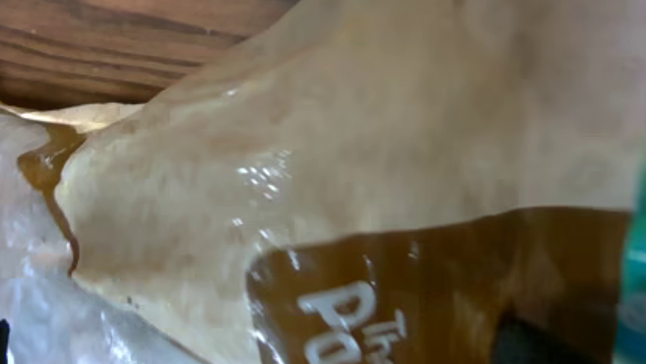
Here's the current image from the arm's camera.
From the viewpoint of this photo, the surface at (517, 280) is 0.099 metres away.
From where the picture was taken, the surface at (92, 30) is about 0.132 metres away.
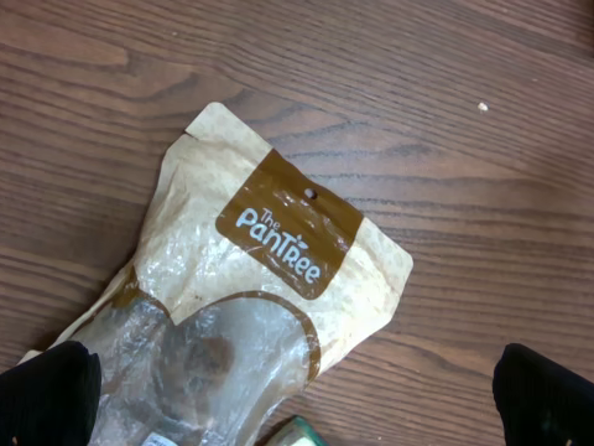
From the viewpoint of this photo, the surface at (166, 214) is 0.199 metres away.
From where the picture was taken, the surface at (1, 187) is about 0.212 metres away.
